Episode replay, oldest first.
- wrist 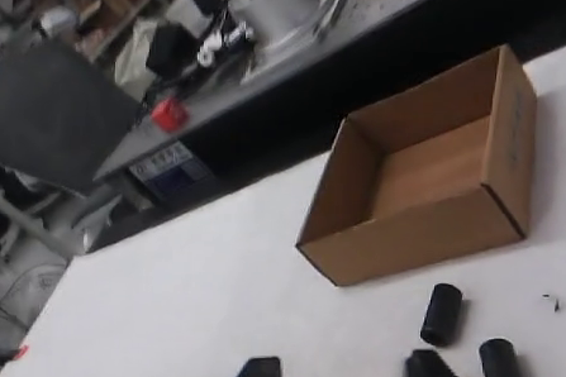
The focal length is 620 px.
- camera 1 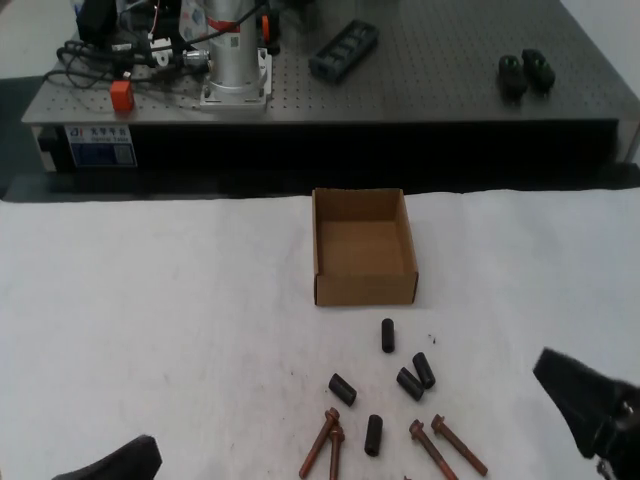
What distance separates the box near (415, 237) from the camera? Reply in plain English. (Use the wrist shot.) Estimated at 392 millimetres.
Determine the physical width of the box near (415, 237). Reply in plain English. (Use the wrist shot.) I'd estimate 157 millimetres.
